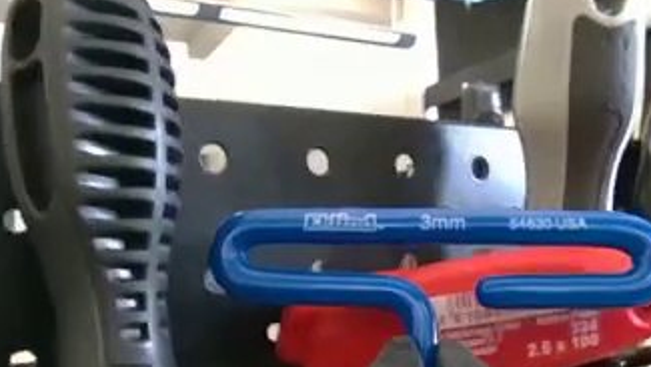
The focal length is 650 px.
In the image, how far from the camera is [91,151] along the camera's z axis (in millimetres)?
100

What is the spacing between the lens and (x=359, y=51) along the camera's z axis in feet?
14.572

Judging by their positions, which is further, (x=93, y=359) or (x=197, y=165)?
(x=197, y=165)

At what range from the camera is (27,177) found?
4.01 inches

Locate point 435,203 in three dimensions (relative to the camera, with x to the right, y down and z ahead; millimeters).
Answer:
(29, 6, 170)

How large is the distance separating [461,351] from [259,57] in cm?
416.2

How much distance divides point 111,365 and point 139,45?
51mm

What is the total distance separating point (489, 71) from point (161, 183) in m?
4.634

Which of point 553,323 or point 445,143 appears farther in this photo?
point 445,143

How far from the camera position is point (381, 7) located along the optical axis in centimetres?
462.4

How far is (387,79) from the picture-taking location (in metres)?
4.537

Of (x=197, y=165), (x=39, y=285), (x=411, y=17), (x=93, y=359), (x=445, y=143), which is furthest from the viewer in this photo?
(x=411, y=17)

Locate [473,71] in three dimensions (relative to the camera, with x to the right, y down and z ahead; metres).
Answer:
(1.040, -0.774, 4.613)

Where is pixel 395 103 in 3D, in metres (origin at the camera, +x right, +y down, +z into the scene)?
(0.485, -0.539, 4.534)

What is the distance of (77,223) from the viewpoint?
0.098 m

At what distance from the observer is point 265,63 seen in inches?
164.15

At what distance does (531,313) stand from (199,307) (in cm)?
6.7

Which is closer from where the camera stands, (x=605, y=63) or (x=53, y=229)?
(x=53, y=229)

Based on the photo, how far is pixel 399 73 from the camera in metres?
4.601

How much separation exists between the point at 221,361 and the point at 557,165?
91 millimetres

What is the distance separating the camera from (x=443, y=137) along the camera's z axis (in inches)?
6.82

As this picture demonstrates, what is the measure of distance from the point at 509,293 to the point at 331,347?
3.6 cm

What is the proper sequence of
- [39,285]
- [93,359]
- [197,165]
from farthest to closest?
[197,165], [39,285], [93,359]
